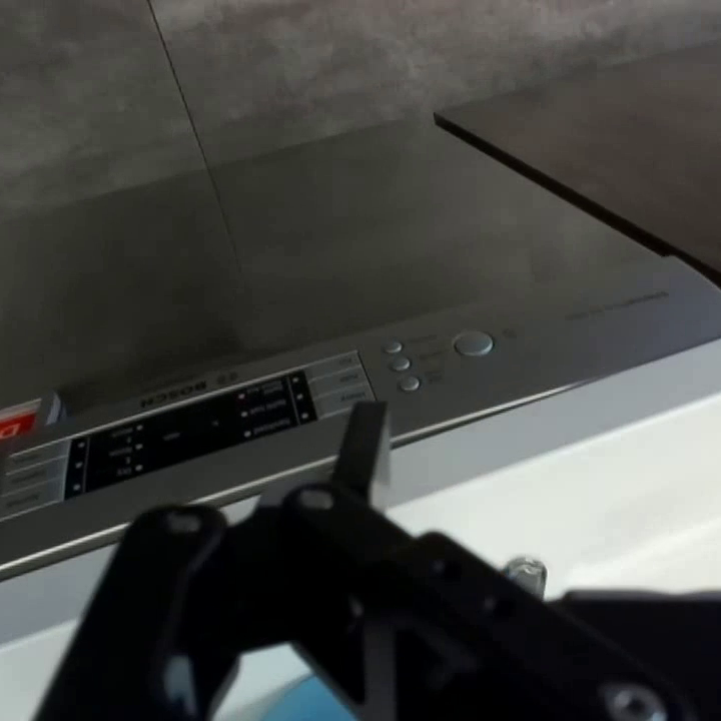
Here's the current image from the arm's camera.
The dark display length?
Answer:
12.1 centimetres
